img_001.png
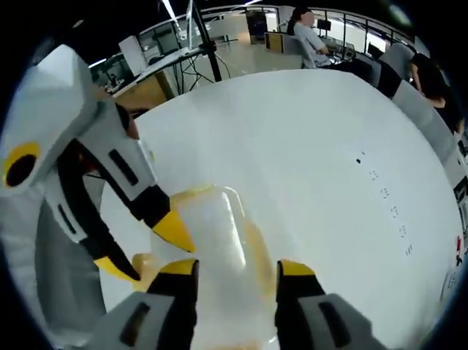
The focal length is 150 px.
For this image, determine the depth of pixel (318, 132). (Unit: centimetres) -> 27.1
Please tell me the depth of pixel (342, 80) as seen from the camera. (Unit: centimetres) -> 41.5
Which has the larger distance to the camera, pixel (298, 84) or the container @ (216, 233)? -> pixel (298, 84)
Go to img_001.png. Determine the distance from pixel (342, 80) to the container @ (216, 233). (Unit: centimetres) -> 74.2
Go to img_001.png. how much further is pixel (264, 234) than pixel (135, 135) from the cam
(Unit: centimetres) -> 11.9
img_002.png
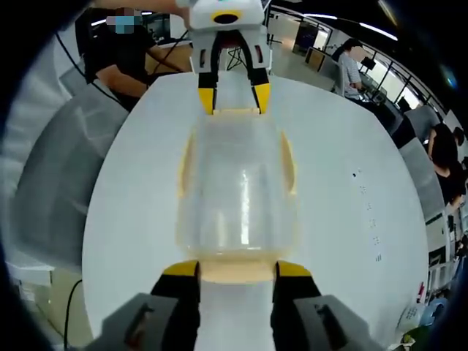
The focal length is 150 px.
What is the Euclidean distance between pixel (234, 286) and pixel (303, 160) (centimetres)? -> 25.8
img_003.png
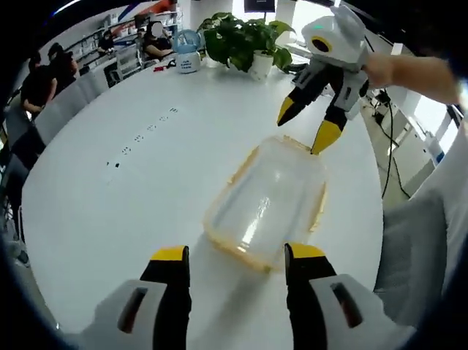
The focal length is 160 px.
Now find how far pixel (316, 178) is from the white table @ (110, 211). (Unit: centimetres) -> 39.3
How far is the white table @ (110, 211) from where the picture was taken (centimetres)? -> 20.0
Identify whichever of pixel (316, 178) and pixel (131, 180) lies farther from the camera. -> pixel (316, 178)
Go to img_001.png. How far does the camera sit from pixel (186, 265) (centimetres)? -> 8.7
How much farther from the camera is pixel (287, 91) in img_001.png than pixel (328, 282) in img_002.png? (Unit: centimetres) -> 19.3
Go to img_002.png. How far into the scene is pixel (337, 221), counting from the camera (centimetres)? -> 23.1
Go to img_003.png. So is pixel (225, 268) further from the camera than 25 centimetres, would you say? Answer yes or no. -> no
